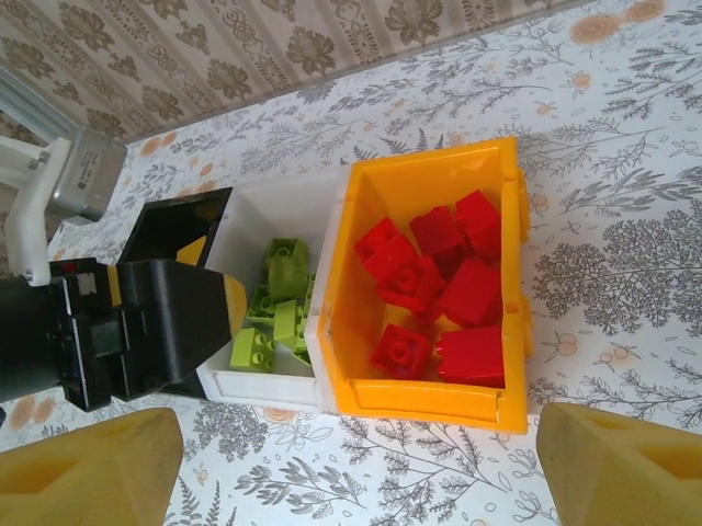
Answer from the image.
Prompt: How far must the end effector move forward until its tips are level with the green lego at (x=255, y=351)?
[1] 8.5 inches
[2] 5.2 inches
Response: [1] 8.5 inches

Prompt: would 6 inches of forward travel leave the gripper short of the orange bin at (x=400, y=186)
[1] Yes
[2] No
Response: [1] Yes

Prompt: From the jaws, how far left or right is the orange bin at (x=400, y=186)?
[1] right: 1.4 inches
[2] left: 1.4 inches
Response: [1] right: 1.4 inches

